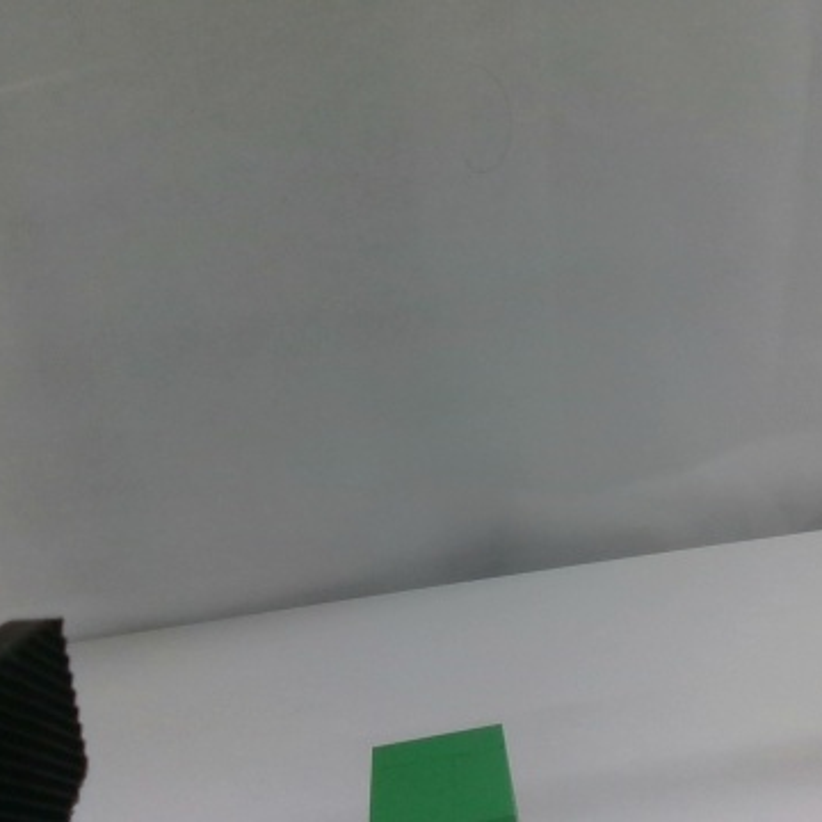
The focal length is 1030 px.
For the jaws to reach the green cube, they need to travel 15 mm to the left, 182 mm down and 209 mm forward.
